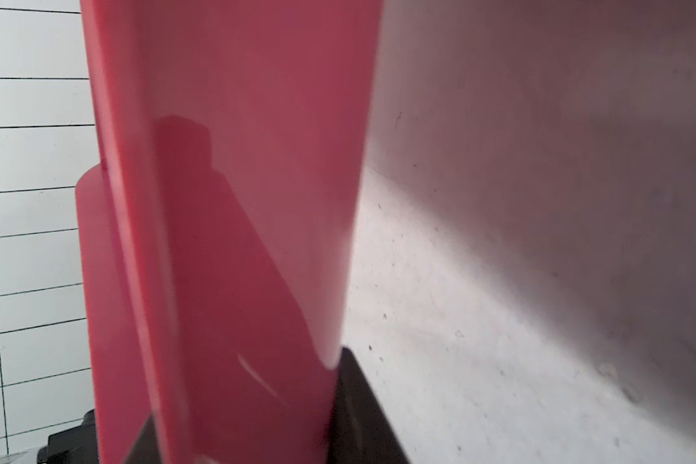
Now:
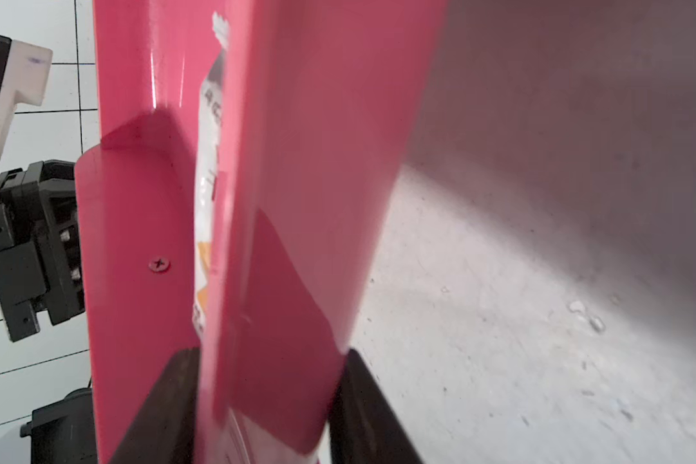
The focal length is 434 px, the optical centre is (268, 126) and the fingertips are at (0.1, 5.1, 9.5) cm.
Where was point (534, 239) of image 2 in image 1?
[557, 284]
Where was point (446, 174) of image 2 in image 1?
[460, 203]
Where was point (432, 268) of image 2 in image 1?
[446, 307]
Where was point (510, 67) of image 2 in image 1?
[525, 86]
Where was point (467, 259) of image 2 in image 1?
[483, 301]
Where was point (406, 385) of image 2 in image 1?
[419, 438]
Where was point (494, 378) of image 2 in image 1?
[513, 443]
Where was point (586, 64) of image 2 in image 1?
[610, 83]
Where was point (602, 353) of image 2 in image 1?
[638, 430]
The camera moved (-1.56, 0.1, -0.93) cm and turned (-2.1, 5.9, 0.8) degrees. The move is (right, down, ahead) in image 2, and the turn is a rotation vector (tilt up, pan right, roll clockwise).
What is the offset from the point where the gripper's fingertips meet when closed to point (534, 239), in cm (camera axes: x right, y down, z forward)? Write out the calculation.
In image 1: (557, 284)
Lens distortion: small
With the camera's turn undone = (557, 284) rotated by (2.1, -5.9, -0.8) degrees = (495, 254)
Disparity in x = 495 − 534 = -39 px
Pixels from centre = 495 − 268 = 227 px
Depth = (focal length × move right − pixels from centre × move ahead) / disparity = (434 × (-1.56) − 227 × (-0.93)) / (-39) = (-677.04 − (-211.11)) / (-39) = -465.93 / (-39) = 11.9 cm
Right of the camera ≈ 7.3 cm
Down from the camera ≈ 2.9 cm
From the fingertips = (right, down, depth) − fingertips = (7.3, 2.9, 11.9) − (0.1, 5.1, 9.5) = (7.2, -2.2, 2.4) cm
Between the fingers? no
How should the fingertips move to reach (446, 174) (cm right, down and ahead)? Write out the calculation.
In image 1: (460, 203)
Lens distortion: small
With the camera's turn undone = (460, 203) rotated by (2.1, -5.9, -0.8) degrees = (409, 182)
Disparity in x = 409 − 446 = -37 px
Pixels from centre = 409 − 268 = 141 px
Depth = (focal length × move right − pixels from centre × move ahead) / disparity = (434 × (-1.56) − 141 × (-0.93)) / (-37) = (-677.04 − (-131.13)) / (-37) = -545.91 / (-37) = 14.8 cm
Right of the camera = (x − centre x) × depth / focal length = (446 − 268) × 14.8 / 434 = 6.1 cm
Down from the camera = (y − centre y) × depth / focal length = (174 − 126) × 14.8 / 434 = 1.6 cm
From the fingertips = (right, down, depth) − fingertips = (6.1, 1.6, 14.8) − (0.1, 5.1, 9.5) = (6.0, -3.5, 5.3) cm
Between the fingers? no
